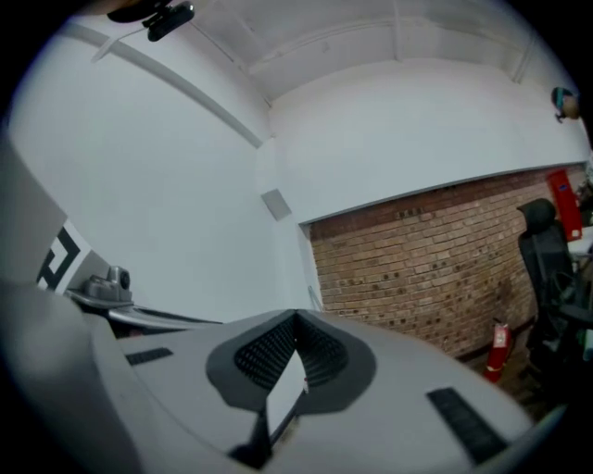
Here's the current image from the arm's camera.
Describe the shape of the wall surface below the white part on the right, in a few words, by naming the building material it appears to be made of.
Brick

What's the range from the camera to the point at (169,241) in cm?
39.7

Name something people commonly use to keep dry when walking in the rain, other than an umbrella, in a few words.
A raincoat

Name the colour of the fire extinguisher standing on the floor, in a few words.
Red

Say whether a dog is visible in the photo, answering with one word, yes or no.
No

